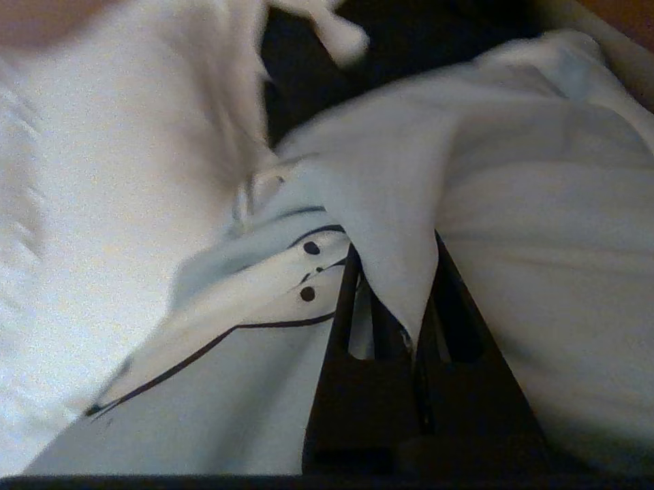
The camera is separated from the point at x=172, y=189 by 658 mm.
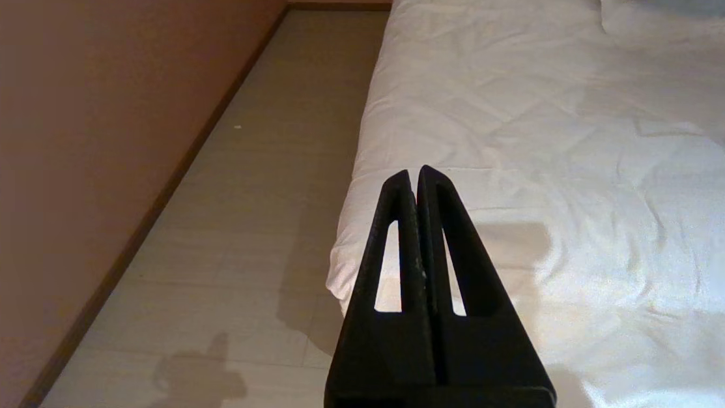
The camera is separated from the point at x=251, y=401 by 946 mm.
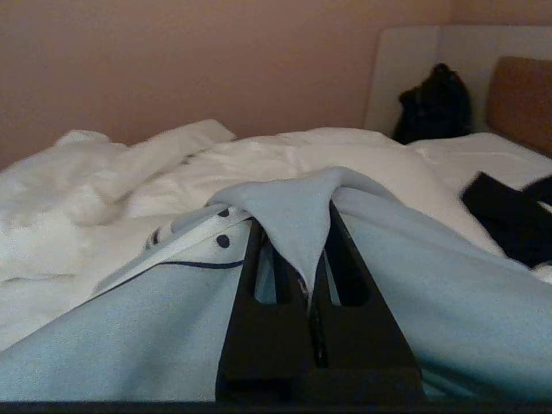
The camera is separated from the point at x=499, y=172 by 1322 mm.
